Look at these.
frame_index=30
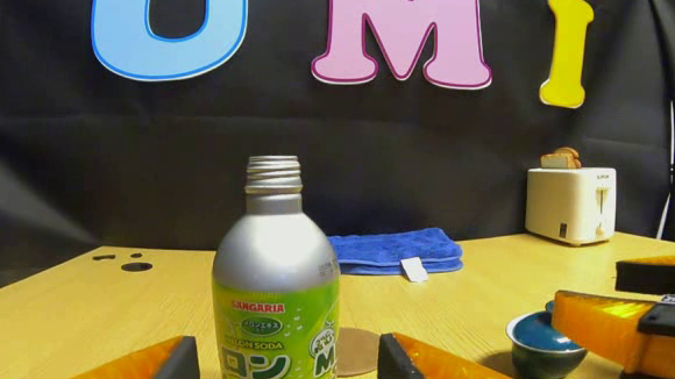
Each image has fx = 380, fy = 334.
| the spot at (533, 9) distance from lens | 653 millimeters |
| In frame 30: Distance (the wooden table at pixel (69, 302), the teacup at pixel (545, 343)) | 521 millimeters |
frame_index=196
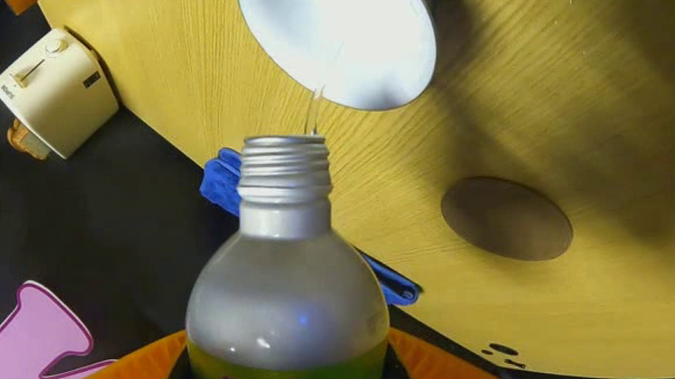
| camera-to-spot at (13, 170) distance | 480 millimeters |
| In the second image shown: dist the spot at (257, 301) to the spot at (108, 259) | 565 millimeters |
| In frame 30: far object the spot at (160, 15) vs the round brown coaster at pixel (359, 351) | The spot at (160, 15) |
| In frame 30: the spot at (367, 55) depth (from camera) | 601 millimeters |
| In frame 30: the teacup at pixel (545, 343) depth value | 218 millimeters |
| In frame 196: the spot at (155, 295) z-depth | 513 millimeters |
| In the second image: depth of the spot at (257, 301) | 91 millimeters |
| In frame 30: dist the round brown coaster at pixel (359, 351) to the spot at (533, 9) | 815 millimeters |
